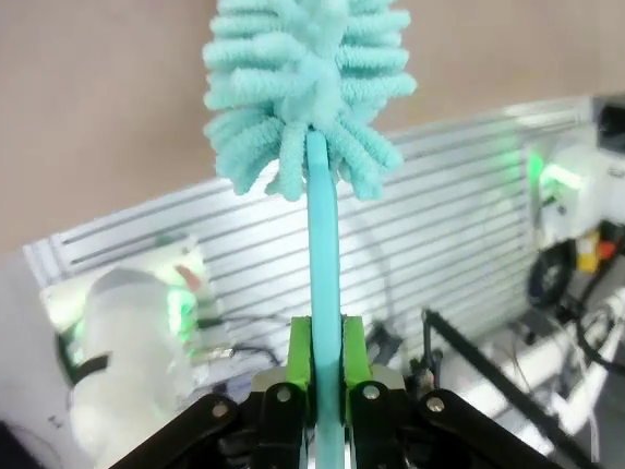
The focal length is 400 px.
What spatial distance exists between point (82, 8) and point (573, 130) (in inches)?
32.44

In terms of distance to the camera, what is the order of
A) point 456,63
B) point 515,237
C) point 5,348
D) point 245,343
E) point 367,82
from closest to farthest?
point 367,82, point 456,63, point 245,343, point 515,237, point 5,348

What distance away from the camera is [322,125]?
0.114m

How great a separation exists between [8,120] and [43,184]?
72 mm

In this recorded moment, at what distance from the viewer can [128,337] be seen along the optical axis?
38.7 cm

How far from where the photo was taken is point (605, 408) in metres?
2.077

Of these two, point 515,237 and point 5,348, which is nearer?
point 515,237

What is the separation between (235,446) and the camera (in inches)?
3.74

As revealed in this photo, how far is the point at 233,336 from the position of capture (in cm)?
57.4

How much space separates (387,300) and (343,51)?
1.920 ft

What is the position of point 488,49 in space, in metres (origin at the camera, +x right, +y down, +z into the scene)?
(0.204, -0.217, 0.397)

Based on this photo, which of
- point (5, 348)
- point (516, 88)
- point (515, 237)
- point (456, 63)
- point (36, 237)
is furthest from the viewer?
point (5, 348)

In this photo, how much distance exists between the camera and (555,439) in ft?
1.048

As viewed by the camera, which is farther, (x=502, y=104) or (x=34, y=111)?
(x=502, y=104)

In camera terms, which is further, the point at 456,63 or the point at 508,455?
the point at 456,63

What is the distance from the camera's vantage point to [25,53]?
0.259m

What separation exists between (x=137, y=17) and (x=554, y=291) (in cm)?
92.0

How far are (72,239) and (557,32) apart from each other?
28.20 inches

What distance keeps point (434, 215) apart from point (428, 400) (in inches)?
22.26

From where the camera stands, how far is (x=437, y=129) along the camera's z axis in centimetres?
57.6

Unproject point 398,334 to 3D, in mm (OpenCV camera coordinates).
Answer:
(157, 182, 695)

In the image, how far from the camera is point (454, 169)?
612 mm

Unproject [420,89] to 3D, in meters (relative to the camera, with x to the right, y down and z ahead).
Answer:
(0.114, -0.154, 0.392)
